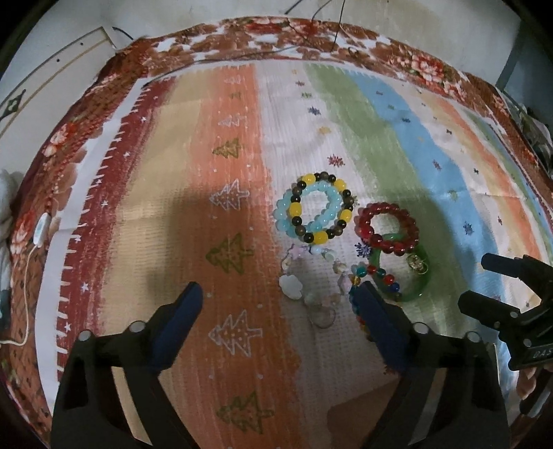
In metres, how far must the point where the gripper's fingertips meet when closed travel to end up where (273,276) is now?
0.049

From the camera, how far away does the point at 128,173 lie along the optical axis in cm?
22.7

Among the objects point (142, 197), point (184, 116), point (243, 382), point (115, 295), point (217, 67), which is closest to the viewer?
point (243, 382)

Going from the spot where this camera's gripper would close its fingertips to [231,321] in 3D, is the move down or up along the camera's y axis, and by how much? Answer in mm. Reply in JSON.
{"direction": "down", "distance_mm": 40}

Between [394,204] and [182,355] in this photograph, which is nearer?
[182,355]

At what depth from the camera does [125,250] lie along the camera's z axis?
17.7 centimetres

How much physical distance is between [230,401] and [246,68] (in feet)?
1.828

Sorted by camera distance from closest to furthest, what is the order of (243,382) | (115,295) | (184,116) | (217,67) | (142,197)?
(243,382), (115,295), (142,197), (184,116), (217,67)

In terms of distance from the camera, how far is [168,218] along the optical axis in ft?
0.651

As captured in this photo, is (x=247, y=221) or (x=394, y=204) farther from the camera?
(x=394, y=204)

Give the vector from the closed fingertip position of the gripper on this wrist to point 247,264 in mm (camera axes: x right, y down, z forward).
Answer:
(-28, -3, 51)

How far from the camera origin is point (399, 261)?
193 mm

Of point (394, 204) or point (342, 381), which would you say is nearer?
point (342, 381)

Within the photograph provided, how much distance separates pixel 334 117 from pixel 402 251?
0.230m

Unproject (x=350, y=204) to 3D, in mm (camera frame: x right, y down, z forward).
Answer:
(77, -26, 221)

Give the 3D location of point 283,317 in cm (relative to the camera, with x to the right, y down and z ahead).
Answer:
(0.3, 7.2, 16.1)

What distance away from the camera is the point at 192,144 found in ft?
0.825

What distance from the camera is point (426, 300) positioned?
17.5cm

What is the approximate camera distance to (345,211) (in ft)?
0.704

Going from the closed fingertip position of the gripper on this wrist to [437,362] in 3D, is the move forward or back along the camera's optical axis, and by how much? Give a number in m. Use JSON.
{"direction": "back", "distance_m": 0.085}

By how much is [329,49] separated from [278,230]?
0.671 m

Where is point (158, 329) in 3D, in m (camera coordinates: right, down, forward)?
(-0.047, 0.039, 0.065)

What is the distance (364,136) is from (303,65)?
288mm

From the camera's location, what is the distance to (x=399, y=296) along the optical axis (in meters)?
0.176

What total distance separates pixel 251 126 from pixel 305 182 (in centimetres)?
12.9

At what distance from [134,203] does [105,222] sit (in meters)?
0.047

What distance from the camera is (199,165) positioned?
234 mm
